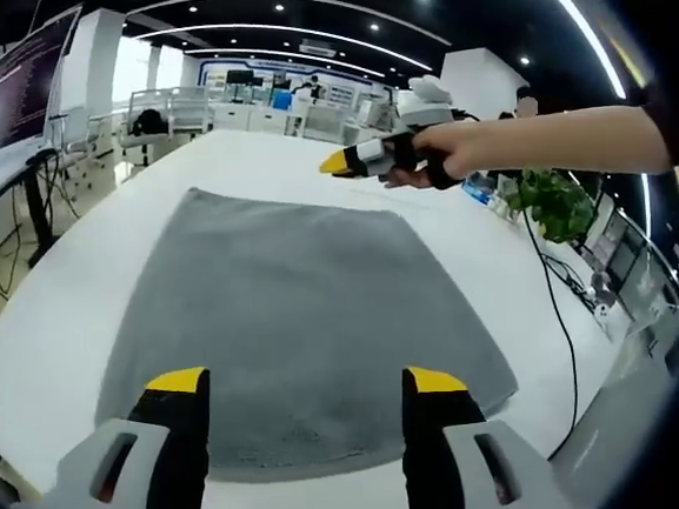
distance camera to the spot at <195, 330> = 16.8 cm
sensor-to-spot at <437, 205> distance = 65.1 cm
the spot at <378, 89> observed depth = 505.2 cm
depth reading for the spot at <295, 449> = 11.8 cm
the spot at <231, 409> z-depth = 12.7 cm
distance the spot at <378, 89> to the spot at <437, 205> = 589.1 cm
the spot at <448, 86> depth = 313.5 cm
